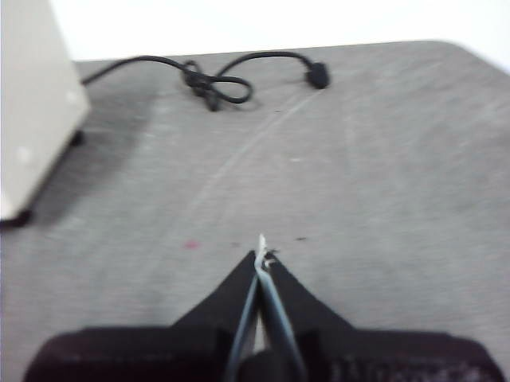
Gripper needs to face the oven near (36, 103). What's the shift across and up/down?
left by 7.9 in, then up by 1.1 in
The oven near (36, 103) — how far ahead of the fingertips along the approach axis?
about 8.8 in
